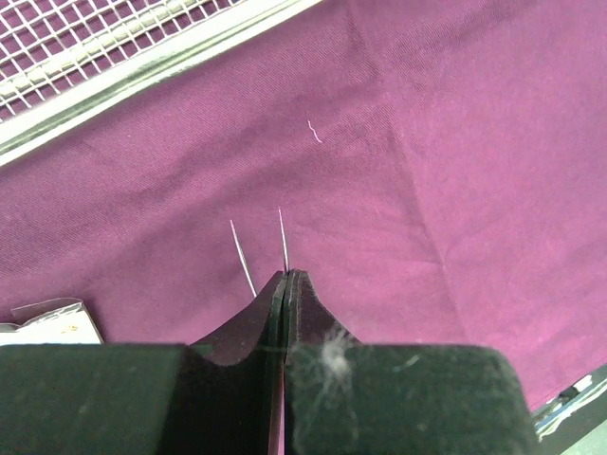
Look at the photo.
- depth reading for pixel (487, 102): 180 mm
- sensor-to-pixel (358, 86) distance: 155 mm
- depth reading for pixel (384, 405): 30 mm
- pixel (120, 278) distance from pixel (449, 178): 161 mm
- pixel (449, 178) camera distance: 189 mm
